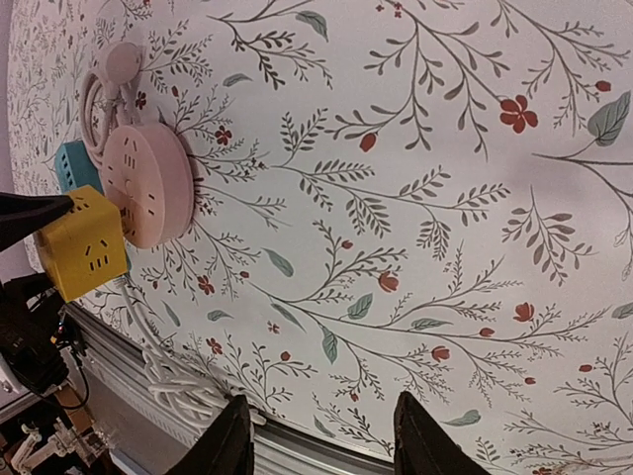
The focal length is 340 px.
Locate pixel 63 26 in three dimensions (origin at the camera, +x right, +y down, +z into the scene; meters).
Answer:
(-0.329, -0.271, 0.292)

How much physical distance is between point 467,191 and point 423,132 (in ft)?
0.12

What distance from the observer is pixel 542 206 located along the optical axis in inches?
5.56

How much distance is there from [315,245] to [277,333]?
0.08 metres

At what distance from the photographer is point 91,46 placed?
26.8 cm

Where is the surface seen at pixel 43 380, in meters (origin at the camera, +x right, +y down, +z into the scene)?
(-0.136, 0.072, 0.118)

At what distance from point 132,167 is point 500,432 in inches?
12.92

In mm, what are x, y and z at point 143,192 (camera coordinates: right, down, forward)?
(-128, -32, 225)

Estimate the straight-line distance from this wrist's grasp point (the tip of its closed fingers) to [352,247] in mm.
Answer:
114

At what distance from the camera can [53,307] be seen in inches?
7.61

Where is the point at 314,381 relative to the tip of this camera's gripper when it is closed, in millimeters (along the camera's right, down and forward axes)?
(-4, 59, 149)

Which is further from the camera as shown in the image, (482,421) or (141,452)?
(141,452)

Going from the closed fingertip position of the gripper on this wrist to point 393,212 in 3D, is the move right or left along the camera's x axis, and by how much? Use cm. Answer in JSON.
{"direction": "right", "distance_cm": 3.9}

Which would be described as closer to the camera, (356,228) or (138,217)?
(356,228)

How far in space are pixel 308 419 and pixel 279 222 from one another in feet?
0.56

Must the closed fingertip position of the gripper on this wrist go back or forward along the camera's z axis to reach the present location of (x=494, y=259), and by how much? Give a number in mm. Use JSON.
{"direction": "forward", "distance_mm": 67}

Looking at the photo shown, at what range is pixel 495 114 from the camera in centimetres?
14.1

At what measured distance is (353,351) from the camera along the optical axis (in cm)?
21.8

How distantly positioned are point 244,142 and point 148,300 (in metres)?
0.21

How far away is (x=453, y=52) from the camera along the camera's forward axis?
140mm

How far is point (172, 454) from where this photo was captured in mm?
451

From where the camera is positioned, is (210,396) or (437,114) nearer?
(437,114)

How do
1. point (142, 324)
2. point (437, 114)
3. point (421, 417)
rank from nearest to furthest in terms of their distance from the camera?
point (421, 417)
point (437, 114)
point (142, 324)

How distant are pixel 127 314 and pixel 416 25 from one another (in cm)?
40.7

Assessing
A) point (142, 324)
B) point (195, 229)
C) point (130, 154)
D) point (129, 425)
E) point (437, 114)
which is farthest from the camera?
point (129, 425)

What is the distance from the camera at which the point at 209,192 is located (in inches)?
9.31

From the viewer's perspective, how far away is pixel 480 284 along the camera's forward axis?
167mm
